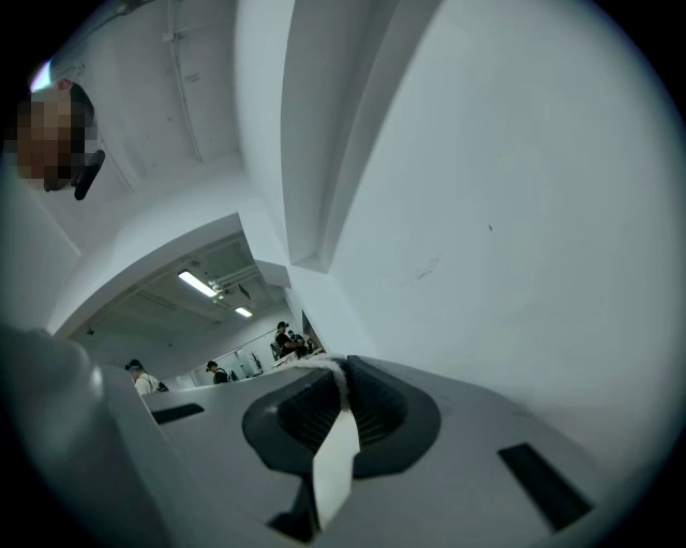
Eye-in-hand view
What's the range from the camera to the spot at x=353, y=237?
about 0.564 m

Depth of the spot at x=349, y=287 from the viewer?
about 0.765 m

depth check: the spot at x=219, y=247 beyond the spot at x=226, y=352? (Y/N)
N

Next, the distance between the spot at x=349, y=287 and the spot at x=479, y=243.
about 0.585 m

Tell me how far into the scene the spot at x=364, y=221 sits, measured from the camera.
about 0.471 m

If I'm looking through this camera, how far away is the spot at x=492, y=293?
about 0.234 m

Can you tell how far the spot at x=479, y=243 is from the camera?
about 0.227 m

